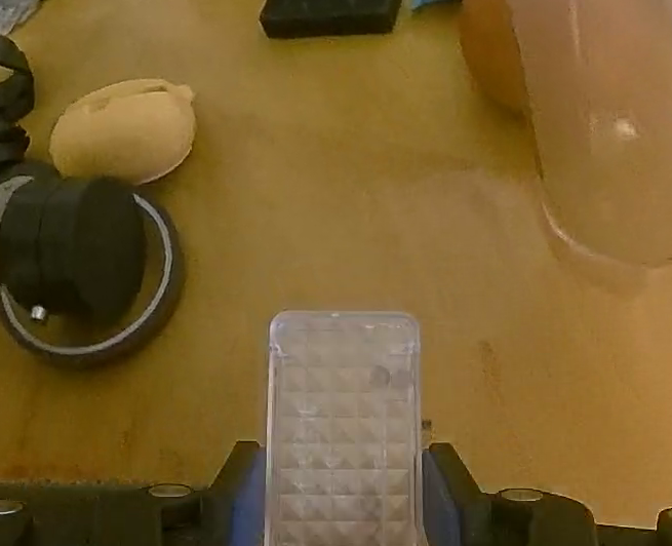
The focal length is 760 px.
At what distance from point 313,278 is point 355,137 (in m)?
0.073

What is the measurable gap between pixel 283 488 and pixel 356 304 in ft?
0.519

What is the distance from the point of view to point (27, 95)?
41.4 cm

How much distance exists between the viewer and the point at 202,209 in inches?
13.43

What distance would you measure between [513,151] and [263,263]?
0.113 metres

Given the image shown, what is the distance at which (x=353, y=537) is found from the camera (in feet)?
0.446

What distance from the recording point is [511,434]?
251 mm

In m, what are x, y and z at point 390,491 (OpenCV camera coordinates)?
(0.010, 0.040, 0.139)

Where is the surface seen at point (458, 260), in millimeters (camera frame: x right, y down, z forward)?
(46, -5, 291)

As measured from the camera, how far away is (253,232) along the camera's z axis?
326 mm

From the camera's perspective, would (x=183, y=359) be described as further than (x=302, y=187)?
No

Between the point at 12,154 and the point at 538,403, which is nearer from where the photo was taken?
the point at 538,403

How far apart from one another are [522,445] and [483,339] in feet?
0.140

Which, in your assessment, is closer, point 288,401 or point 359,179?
point 288,401

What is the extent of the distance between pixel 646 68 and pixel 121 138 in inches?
9.10

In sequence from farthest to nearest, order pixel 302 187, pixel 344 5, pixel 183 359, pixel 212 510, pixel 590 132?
1. pixel 344 5
2. pixel 302 187
3. pixel 183 359
4. pixel 590 132
5. pixel 212 510

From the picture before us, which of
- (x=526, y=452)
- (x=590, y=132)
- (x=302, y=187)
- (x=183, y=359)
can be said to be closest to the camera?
(x=590, y=132)

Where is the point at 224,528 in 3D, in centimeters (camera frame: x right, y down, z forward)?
(-1.5, 3.3, 9.7)

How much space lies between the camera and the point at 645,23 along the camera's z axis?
15.9 centimetres

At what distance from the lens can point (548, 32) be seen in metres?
0.180

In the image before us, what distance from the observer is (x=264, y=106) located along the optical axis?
1.196 ft

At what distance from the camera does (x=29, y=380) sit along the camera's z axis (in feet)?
1.048

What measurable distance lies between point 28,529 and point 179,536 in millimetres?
20
